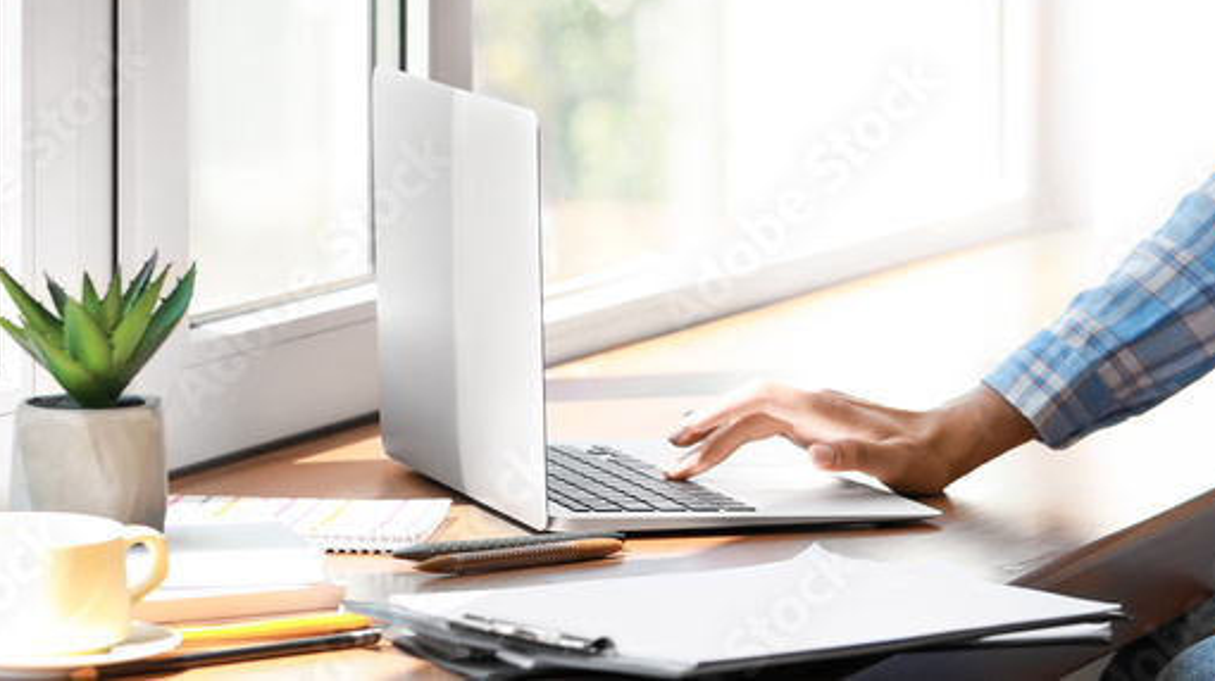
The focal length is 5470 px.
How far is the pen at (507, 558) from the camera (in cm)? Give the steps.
Edge pixels: (417, 566), (623, 545)
Physical size across the line of sight ~ 10.4 cm
Apparent size = sqrt((623 - 417)**2 + (566 - 545)**2) = 207 px
Distance = focal length * physical size / apparent size = 5470 * 10.4 / 207 = 274.8 cm
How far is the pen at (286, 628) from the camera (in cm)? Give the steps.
Edge pixels: (182, 640), (372, 619)
Physical size across the line of sight ~ 9.2 cm
Apparent size = sqrt((372 - 182)**2 + (640 - 619)**2) = 191 px
Distance = focal length * physical size / apparent size = 5470 * 9.2 / 191 = 263.5 cm
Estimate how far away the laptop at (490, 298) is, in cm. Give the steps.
Edge pixels: (378, 70), (840, 527)
Physical size across the line of sight ~ 33.6 cm
Apparent size = sqrt((840 - 378)**2 + (527 - 70)**2) = 650 px
Distance = focal length * physical size / apparent size = 5470 * 33.6 / 650 = 282.8 cm
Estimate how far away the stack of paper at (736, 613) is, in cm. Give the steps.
Edge pixels: (358, 604), (1118, 613)
Physical size across the line of sight ~ 36.2 cm
Apparent size = sqrt((1118 - 358)**2 + (613 - 604)**2) = 760 px
Distance = focal length * physical size / apparent size = 5470 * 36.2 / 760 = 260.5 cm
